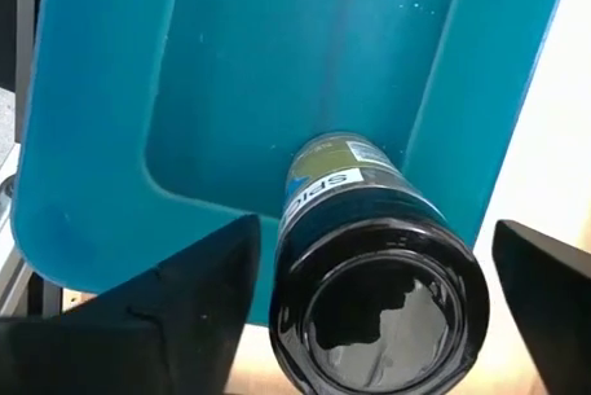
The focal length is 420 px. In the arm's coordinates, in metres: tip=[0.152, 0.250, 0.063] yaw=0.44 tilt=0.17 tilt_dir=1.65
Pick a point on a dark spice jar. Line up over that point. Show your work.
Dark spice jar: pixel (379, 319)
Going straight down, the gripper lands at: (381, 234)
Gap right in the picture ≈ -0.004 m
Gap up in the picture ≈ -0.007 m
Picture right, in the arm's axes = (cos(yaw), sin(yaw)) = (cos(0.44), sin(0.44)) = (0.905, 0.426)
Picture up, in the arm's axes = (-sin(yaw), cos(yaw)) = (-0.426, 0.905)
Move = gap right × picture right + gap up × picture up = -0.004 × (0.905, 0.426) + (-0.007) × (-0.426, 0.905) = (-0.001, -0.008) m
New position = tip + move = (0.152, 0.250) + (-0.001, -0.008) = (0.151, 0.242) m
Length of the move = √((-0.001)² + (-0.008)²) = 0.008 m
Already lined up (within 0.02 m)? 0.008 < 0.02, so yes
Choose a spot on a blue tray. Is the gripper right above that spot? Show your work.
Blue tray: pixel (238, 40)
Going straight down, the gripper lands at: (381, 234)
Gap right in the picture ≈ -0.047 m
Gap up in the picture ≈ 0.054 m
Picture right, in the arm's axes = (cos(yaw), sin(yaw)) = (cos(0.44), sin(0.44)) = (0.905, 0.426)
Picture up, in the arm's axes = (-sin(yaw), cos(yaw)) = (-0.426, 0.905)
Move = gap right × picture right + gap up × picture up = -0.047 × (0.905, 0.426) + 0.054 × (-0.426, 0.905) = (-0.066, 0.029) m
New position = tip + move = (0.152, 0.250) + (-0.066, 0.029) = (0.086, 0.279) m
Length of the move = √((-0.066)² + 0.029²) = 0.072 m
Lined up (within 0.02 m)? 0.072 ≥ 0.02, so no
